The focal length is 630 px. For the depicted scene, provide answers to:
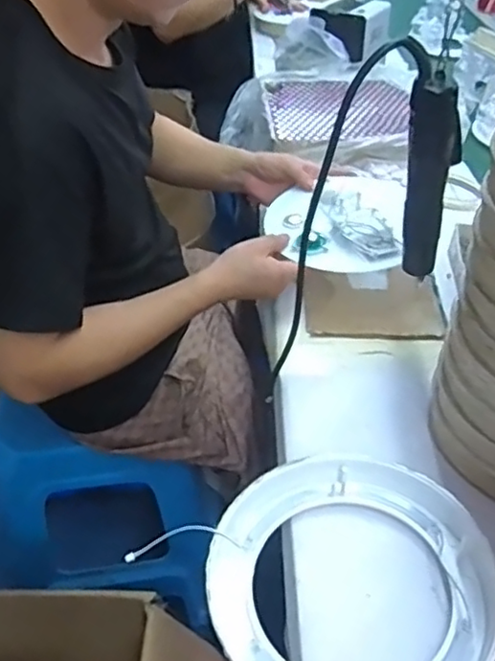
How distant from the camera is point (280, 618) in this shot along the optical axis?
0.507m

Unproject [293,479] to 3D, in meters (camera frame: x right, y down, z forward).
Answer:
(0.040, 0.130, 0.550)

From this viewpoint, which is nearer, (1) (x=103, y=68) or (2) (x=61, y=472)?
(1) (x=103, y=68)

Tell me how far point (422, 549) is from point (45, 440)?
2.087ft

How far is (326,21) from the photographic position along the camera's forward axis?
1.260 m

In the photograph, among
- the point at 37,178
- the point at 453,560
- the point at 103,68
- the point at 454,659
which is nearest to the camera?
the point at 454,659

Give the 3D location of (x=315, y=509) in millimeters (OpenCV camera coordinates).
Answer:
(59, 156, 548)

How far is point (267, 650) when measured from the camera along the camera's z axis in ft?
1.477

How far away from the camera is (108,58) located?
2.272 feet

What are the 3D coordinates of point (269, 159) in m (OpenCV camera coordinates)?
(0.029, -0.227, 0.844)

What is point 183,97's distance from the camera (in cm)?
162.9

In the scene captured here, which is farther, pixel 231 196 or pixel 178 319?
pixel 231 196

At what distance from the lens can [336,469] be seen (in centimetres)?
55.5

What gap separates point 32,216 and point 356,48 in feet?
3.079

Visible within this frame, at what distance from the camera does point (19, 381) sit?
0.629m

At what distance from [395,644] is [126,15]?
0.613m

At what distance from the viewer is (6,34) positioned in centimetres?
57.3

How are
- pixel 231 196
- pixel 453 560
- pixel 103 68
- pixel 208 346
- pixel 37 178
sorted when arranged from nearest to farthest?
pixel 453 560 < pixel 37 178 < pixel 103 68 < pixel 208 346 < pixel 231 196

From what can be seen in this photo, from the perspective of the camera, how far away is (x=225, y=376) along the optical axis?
879 millimetres

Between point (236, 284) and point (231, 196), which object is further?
point (231, 196)

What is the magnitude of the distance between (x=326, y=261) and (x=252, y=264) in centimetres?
9.5

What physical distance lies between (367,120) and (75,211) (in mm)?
647

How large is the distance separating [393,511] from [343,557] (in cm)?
5.9
